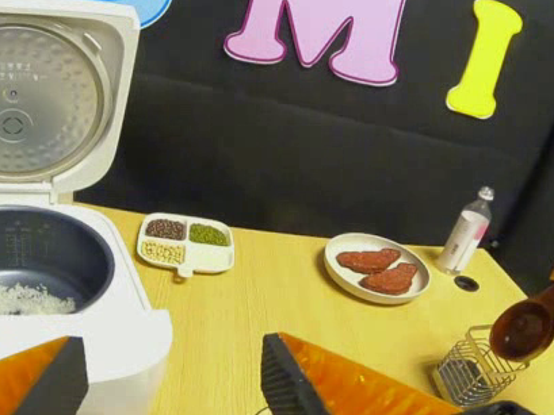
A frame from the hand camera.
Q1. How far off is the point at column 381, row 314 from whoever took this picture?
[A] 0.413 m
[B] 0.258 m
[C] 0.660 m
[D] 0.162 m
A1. [C]

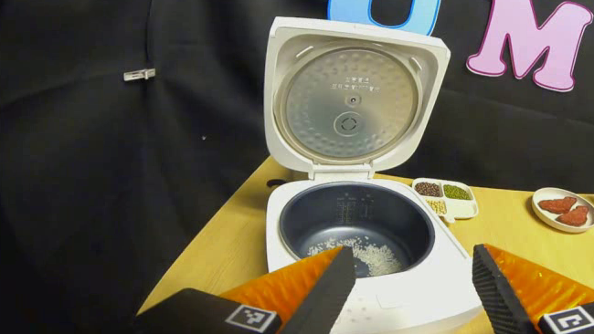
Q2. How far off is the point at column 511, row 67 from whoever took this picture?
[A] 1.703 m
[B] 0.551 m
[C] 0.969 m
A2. [B]

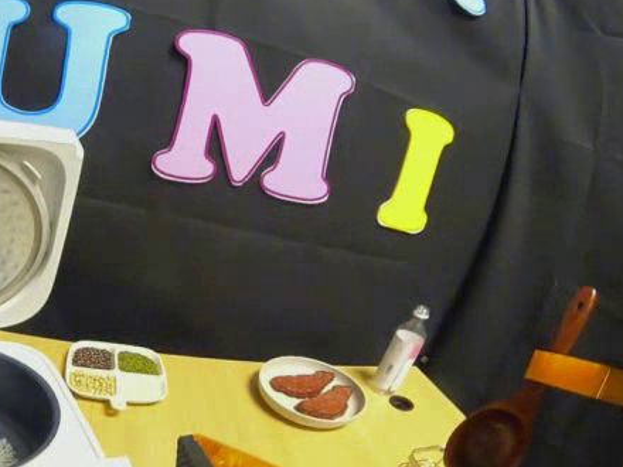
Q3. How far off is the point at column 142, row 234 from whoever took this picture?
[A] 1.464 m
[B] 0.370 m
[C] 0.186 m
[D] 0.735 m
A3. [D]

